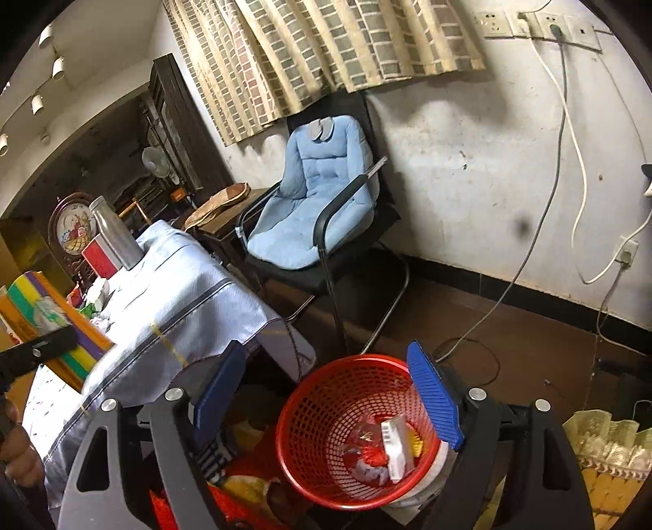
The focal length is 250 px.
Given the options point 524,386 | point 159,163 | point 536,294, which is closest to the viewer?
point 524,386

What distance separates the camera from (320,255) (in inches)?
25.31

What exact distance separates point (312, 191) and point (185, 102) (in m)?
1.458

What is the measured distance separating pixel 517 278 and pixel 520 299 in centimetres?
10.5

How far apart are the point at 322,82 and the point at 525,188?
764 mm

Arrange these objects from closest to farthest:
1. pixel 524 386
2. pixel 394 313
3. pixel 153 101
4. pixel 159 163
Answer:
pixel 524 386, pixel 394 313, pixel 153 101, pixel 159 163

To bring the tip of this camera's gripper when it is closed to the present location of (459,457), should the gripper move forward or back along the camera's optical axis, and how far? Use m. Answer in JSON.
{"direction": "back", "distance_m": 0.081}

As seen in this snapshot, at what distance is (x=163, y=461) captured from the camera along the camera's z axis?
1.61 inches

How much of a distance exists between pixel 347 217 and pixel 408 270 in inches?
20.28

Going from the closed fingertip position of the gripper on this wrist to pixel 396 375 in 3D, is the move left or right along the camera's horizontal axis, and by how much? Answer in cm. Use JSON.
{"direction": "right", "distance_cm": 9.1}

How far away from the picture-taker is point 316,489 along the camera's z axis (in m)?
0.225

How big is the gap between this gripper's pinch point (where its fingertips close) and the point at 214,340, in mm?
164

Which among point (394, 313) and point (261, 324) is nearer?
point (261, 324)

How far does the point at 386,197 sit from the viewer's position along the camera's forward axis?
2.959 ft

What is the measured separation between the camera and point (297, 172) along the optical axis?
99.8 centimetres

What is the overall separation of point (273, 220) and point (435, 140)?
732mm

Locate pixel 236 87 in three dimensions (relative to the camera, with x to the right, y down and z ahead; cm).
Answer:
(-48.2, -101.4, 98.5)

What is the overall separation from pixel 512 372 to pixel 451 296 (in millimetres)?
443

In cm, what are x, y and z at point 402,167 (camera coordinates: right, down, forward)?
(27.2, -40.1, 81.6)

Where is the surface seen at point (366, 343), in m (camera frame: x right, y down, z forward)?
(0.159, 0.268, 1.003)

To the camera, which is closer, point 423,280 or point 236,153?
point 423,280

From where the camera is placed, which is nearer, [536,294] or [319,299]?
[536,294]

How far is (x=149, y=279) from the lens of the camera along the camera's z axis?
308 mm

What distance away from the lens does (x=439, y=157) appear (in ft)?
2.262

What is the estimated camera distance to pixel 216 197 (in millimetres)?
1545

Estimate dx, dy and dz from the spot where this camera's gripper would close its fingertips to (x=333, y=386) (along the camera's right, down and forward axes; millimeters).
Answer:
(7, 124, 218)

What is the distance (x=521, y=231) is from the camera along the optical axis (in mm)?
632
